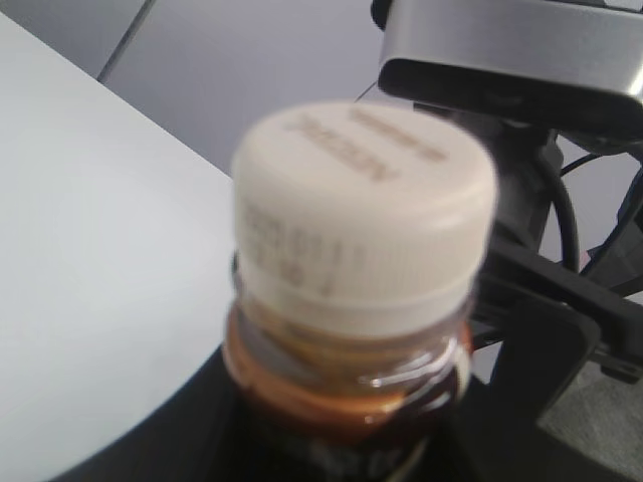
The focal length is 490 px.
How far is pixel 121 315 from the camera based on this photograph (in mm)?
486

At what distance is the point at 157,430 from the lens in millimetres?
74

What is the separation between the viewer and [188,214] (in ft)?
2.07

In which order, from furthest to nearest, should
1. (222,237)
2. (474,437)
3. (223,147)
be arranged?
(223,147) → (222,237) → (474,437)

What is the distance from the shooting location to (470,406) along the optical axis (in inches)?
3.16

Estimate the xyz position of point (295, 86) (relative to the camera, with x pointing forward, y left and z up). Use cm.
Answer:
(78.2, 4.1, 21.8)

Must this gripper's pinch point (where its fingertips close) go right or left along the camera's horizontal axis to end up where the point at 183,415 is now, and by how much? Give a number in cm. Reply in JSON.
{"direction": "left", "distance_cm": 2.4}

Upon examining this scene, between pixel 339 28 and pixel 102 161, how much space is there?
1.265ft

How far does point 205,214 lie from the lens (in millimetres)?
653

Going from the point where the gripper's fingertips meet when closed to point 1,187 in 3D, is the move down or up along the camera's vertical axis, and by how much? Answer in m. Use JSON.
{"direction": "up", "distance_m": 0.068}

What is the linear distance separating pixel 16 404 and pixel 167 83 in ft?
1.72

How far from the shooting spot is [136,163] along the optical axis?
617 millimetres

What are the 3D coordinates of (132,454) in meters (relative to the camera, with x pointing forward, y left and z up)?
(0.067, 0.026, -0.031)

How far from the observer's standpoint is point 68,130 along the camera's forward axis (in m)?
0.57

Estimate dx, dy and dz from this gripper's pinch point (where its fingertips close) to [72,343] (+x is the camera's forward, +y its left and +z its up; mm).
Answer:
(320, 222, -74)

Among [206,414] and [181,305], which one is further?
[181,305]

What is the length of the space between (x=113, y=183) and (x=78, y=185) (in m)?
0.04

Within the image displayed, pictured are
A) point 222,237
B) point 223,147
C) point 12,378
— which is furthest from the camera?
point 223,147

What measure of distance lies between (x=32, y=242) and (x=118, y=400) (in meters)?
0.17

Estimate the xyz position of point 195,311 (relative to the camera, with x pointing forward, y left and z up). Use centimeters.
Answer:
(55.0, 14.0, -9.7)

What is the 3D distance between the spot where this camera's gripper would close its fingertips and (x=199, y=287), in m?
0.48

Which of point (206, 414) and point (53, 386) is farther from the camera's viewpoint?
point (53, 386)

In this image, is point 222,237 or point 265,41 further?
point 265,41

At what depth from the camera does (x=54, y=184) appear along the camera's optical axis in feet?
1.71

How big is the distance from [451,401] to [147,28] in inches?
29.68

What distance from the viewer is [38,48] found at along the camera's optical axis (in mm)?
615

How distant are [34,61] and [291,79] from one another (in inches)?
13.68
